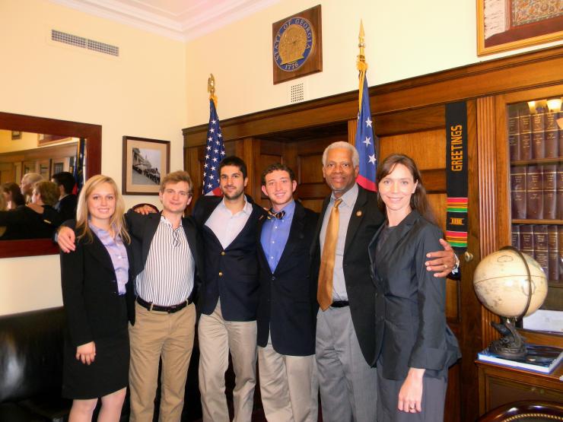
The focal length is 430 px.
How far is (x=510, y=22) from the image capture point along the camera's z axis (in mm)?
2367

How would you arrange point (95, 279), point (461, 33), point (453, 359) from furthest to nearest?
point (461, 33) → point (95, 279) → point (453, 359)

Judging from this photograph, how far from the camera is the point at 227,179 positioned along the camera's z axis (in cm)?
262

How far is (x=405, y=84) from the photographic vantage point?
109 inches

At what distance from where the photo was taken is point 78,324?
6.86ft

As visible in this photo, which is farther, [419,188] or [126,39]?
[126,39]

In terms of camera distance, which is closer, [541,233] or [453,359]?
[453,359]

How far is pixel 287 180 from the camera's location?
8.20ft

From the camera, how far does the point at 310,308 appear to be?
2410 mm

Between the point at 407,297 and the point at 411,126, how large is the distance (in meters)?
1.42

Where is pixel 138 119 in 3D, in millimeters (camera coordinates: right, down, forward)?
(-1356, -868, 4102)

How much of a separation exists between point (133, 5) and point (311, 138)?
2001 mm

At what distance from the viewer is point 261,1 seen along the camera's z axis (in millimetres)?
3664

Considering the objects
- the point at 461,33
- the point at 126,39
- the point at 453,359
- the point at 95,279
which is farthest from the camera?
the point at 126,39

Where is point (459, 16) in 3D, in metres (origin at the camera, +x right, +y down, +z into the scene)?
(1.06, -1.16, 2.57)

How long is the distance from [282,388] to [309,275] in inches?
28.5

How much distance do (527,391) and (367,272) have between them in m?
0.87

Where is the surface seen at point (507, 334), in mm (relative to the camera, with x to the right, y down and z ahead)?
(1089, 597, 2076)

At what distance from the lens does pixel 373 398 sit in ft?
7.13

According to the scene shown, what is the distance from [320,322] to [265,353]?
1.49 ft

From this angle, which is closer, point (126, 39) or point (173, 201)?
point (173, 201)

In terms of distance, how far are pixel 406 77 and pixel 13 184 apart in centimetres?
290

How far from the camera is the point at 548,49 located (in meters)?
2.20
